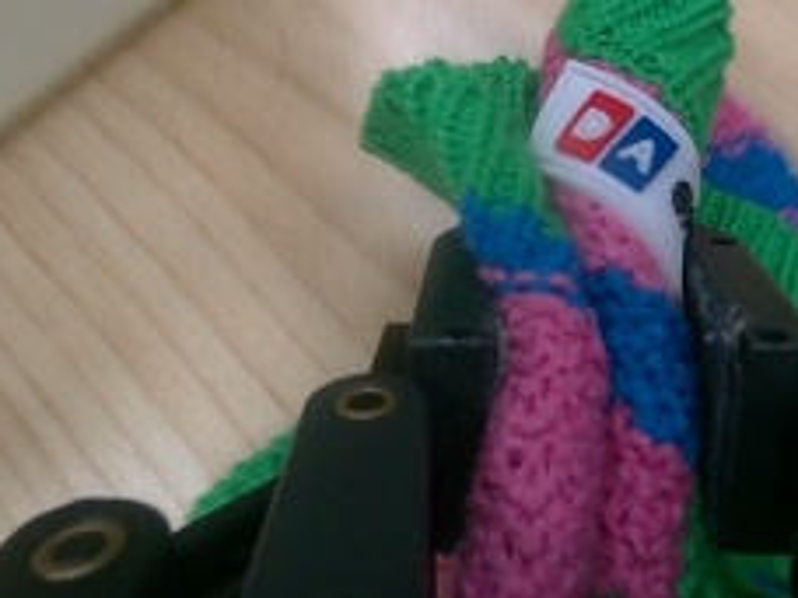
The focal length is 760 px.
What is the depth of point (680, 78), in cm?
9.4
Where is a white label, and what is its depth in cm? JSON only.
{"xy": [614, 148], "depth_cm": 9.0}
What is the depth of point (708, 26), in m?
0.097
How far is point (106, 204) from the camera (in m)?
0.127
